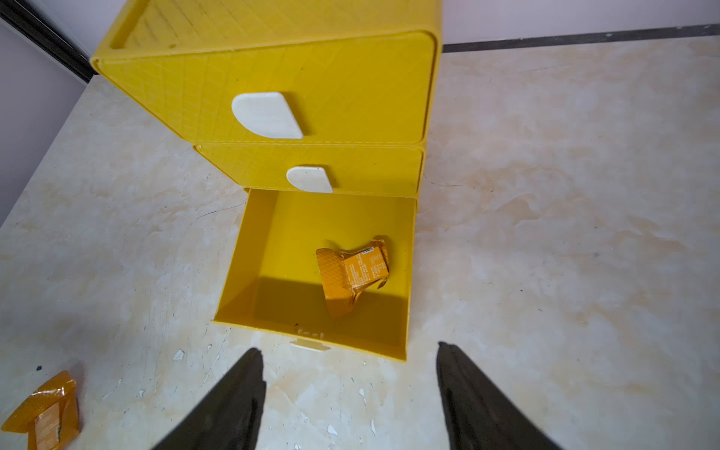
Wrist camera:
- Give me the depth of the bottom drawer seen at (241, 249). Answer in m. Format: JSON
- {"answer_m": 0.28}
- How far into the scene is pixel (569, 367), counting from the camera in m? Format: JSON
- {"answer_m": 0.23}
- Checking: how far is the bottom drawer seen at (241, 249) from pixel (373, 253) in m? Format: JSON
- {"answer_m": 0.15}
